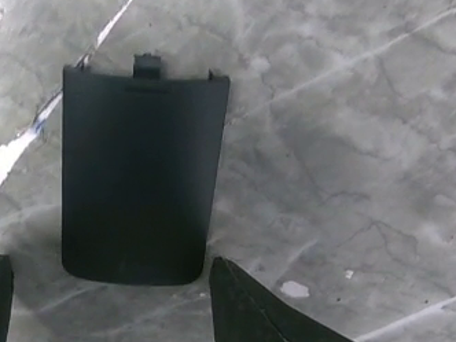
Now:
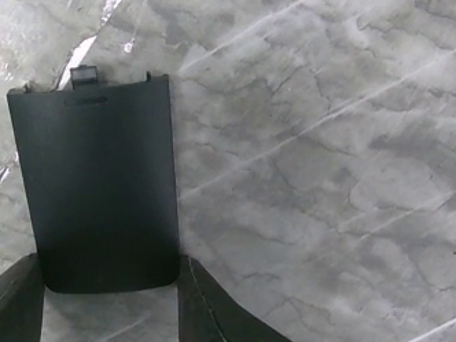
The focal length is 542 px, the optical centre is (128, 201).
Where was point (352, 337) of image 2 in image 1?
[437, 269]
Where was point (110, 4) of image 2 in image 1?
out of view
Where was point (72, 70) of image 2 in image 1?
out of view
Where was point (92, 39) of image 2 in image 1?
out of view
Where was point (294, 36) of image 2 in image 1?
out of view
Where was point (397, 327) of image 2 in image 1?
out of view
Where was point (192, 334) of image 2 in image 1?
on the gripper
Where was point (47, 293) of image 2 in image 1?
on the gripper
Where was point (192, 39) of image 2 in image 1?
out of view
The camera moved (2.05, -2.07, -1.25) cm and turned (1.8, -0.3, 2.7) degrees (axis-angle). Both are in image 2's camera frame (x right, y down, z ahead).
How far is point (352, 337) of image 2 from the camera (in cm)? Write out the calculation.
Same point in image 1: (437, 269)
Lens distortion: small
Corrected for the turn = (437, 269) rotated by (-1.8, 0.3, -2.7) degrees = (445, 272)
Parallax in x = 445 - 352 = 93 px
Pixels from centre = 445 - 128 = 317 px
Depth = (focal length * move right - pixels from centre * move ahead) / parallax = (542 * 2.05 - 317 * (-1.25)) / 93 = (1111.1 - (-396.25)) / 93 = 1507.35 / 93 = 16.2 cm
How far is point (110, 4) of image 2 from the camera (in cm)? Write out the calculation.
Same point in image 1: out of view, so can't triangulate
Estimated depth: about 12.2 cm
